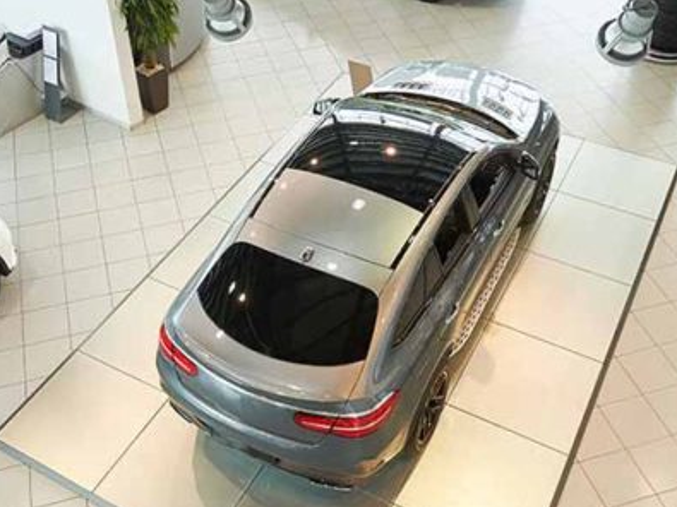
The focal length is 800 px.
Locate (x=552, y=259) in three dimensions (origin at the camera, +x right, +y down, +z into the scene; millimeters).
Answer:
(1575, 35, 6008)

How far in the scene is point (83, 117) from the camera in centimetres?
741

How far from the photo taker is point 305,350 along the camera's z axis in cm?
410

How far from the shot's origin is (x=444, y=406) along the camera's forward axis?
199 inches

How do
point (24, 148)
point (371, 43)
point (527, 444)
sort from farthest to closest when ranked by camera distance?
point (371, 43) > point (24, 148) > point (527, 444)

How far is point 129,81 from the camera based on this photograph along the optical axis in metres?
6.98

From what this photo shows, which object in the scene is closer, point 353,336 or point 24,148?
point 353,336

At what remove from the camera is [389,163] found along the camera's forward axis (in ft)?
15.7

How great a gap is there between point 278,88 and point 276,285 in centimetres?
400

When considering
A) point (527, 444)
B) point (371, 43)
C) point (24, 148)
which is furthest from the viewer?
point (371, 43)

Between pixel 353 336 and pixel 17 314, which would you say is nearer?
pixel 353 336

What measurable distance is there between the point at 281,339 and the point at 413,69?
3.13 meters

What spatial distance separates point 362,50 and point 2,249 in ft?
14.5

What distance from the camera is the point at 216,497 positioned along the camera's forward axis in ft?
15.3

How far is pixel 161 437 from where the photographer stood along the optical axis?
4.92 metres

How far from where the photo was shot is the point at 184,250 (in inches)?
241

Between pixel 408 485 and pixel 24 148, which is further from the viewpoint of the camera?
pixel 24 148

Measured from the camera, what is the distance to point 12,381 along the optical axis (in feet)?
17.1

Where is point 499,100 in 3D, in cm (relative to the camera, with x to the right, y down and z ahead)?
(119, -115, 594)

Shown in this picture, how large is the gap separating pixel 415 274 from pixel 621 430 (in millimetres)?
1790

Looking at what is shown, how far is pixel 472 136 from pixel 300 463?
7.62ft

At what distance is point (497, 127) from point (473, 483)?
242 cm

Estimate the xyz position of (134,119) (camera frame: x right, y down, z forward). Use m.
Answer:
(-1.90, -1.25, 7.21)
